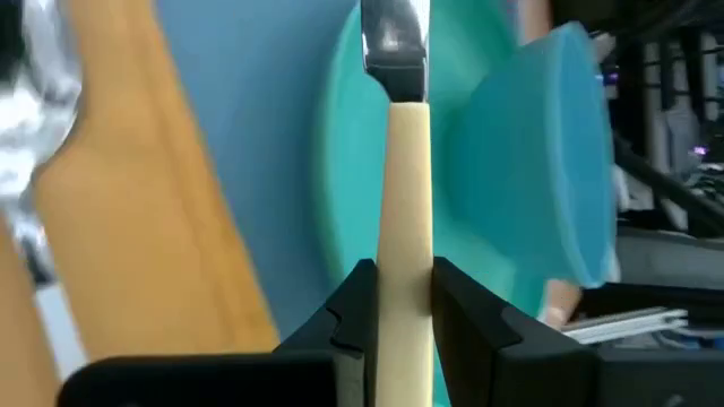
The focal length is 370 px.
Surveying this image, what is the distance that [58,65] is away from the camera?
0.105m

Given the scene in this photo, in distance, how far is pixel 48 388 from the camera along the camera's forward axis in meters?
0.101

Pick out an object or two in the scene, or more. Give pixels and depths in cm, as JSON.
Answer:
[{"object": "metal blade", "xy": [396, 45], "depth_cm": 10.5}]

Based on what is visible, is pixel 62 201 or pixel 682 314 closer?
pixel 62 201

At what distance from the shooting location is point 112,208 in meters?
0.114

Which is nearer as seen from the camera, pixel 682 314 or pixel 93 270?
pixel 93 270

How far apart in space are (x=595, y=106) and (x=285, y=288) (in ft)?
0.725

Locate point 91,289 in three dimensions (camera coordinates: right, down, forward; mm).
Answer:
(-83, 25, 109)

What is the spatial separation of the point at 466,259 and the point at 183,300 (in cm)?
18.1

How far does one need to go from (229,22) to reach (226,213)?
0.252 feet

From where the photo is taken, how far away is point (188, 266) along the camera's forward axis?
5.09 inches

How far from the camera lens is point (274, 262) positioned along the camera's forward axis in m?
0.156

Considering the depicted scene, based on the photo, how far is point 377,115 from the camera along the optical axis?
20.1cm

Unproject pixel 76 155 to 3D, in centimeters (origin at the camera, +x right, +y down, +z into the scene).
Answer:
(-8.6, -1.5, 10.8)

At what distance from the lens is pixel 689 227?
40.8cm

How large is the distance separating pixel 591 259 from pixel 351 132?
0.158m

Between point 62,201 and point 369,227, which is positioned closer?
point 62,201

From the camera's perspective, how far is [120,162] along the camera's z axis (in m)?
0.116
